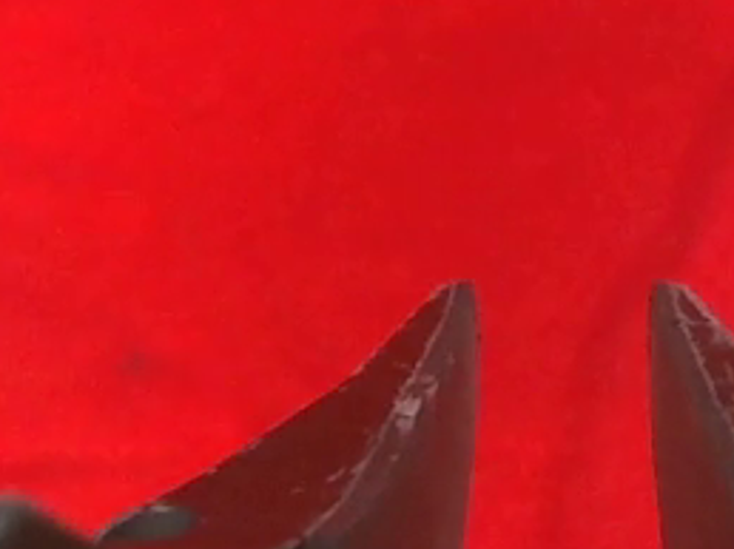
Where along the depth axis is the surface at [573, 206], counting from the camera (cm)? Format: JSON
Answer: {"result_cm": 27.8}
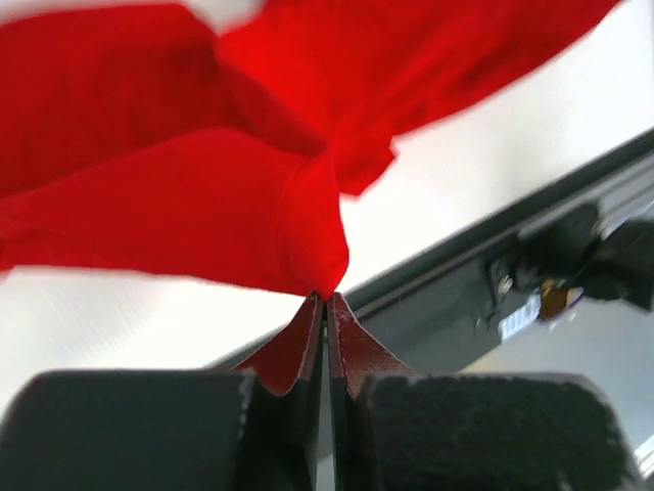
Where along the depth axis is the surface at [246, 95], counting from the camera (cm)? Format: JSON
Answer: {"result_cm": 30.5}
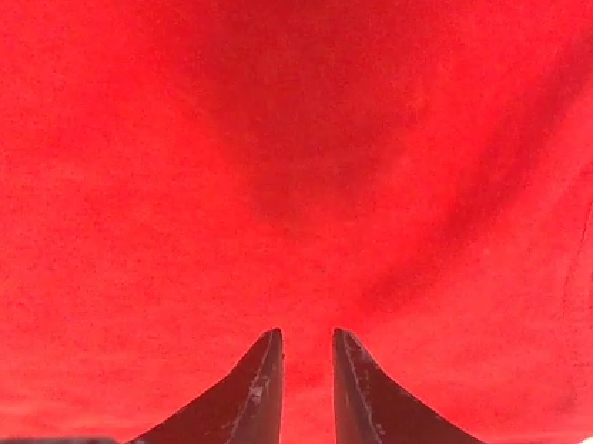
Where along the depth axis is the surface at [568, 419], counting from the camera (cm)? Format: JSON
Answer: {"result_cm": 20.4}
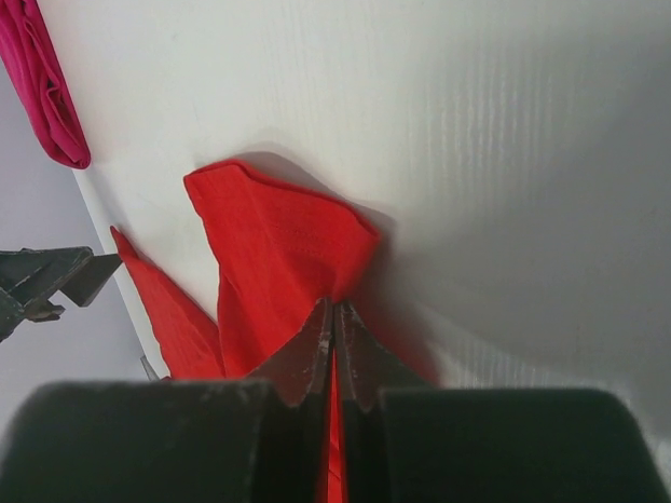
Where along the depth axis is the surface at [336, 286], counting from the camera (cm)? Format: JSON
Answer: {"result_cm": 15.4}
